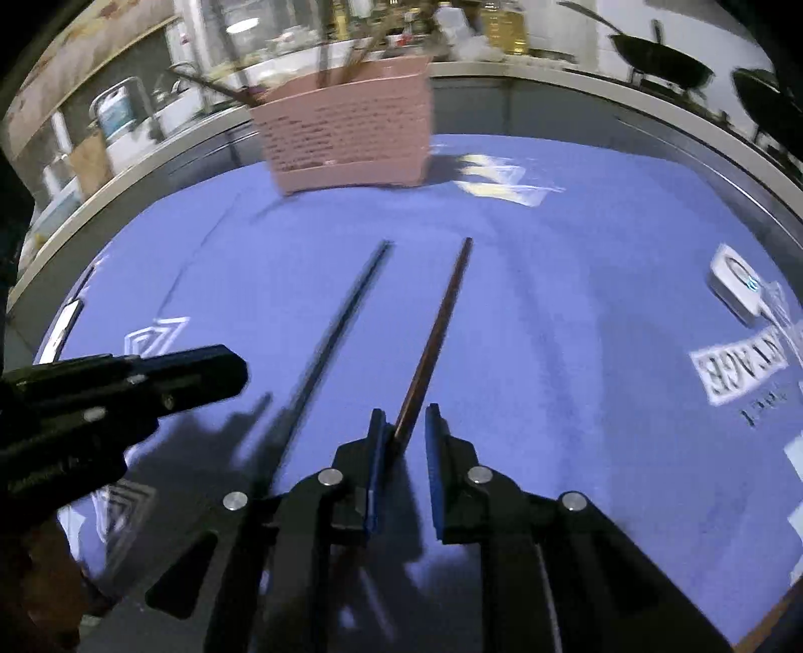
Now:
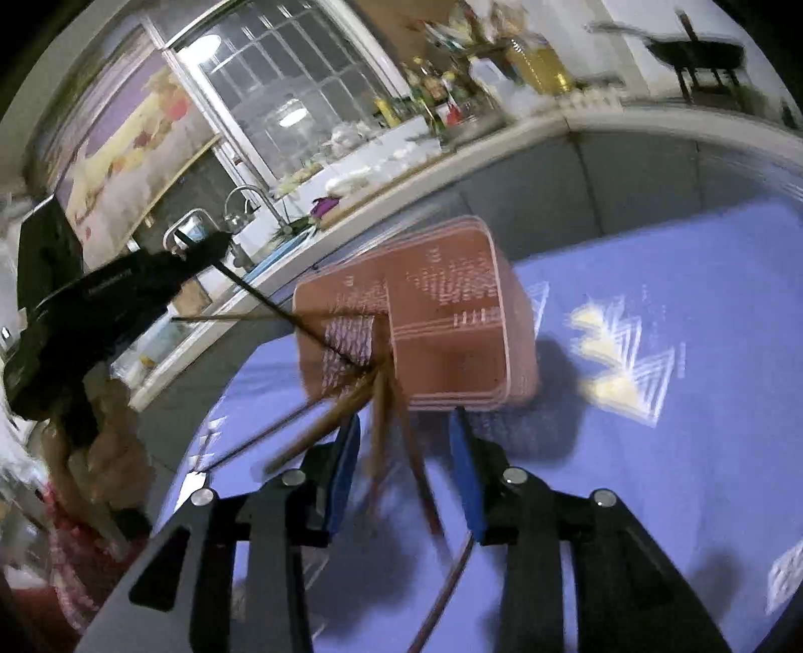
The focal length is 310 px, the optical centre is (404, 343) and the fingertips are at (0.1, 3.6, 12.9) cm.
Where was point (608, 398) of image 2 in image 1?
[486, 192]
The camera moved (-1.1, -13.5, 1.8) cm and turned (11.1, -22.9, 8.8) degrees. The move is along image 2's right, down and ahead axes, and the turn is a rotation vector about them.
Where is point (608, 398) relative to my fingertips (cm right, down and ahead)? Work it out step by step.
Match in image 1: (486, 192)
Lens distortion: too large to triangulate
Estimated depth ≈ 18.8 cm
Right of the camera ≈ 14.8 cm
Down from the camera ≈ 4.0 cm
From the fingertips = (right, down, depth) - fingertips = (14.8, 4.0, 18.8) - (0.1, 3.6, 12.9) = (14.7, 0.4, 5.9) cm
Would closing now pinch that exact spot? no
